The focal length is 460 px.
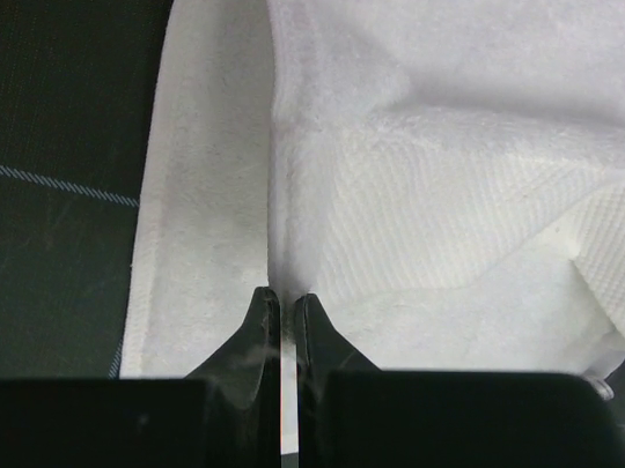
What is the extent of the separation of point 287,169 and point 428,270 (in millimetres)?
106

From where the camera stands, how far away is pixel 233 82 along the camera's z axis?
0.164 metres

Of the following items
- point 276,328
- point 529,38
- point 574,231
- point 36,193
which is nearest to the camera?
point 276,328

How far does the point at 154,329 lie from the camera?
19.2 centimetres

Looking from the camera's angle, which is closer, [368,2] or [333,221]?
[368,2]

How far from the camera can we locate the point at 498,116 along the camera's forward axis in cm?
20.6

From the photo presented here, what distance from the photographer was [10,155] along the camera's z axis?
0.144m

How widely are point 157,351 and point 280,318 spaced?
101mm

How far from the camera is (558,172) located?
22.6cm

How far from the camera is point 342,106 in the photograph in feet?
0.546

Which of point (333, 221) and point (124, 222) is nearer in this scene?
point (124, 222)

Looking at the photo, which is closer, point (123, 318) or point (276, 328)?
point (276, 328)

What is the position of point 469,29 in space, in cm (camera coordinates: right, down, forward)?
(6.2, -8.2, 18.4)

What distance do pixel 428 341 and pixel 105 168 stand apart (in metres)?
0.199

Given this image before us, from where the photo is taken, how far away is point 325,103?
16.1cm

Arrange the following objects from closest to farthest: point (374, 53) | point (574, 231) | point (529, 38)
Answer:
point (374, 53) < point (529, 38) < point (574, 231)

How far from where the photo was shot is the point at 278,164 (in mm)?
165

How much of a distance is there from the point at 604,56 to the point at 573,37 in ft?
0.082

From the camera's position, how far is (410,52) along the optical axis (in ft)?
0.589

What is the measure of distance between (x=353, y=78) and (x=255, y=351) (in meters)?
0.114

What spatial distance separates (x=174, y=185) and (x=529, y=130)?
0.528ft

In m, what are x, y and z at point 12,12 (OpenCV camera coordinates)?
(-0.087, -0.064, 0.129)

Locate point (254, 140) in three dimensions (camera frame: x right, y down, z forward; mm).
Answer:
(-23, -36, 176)
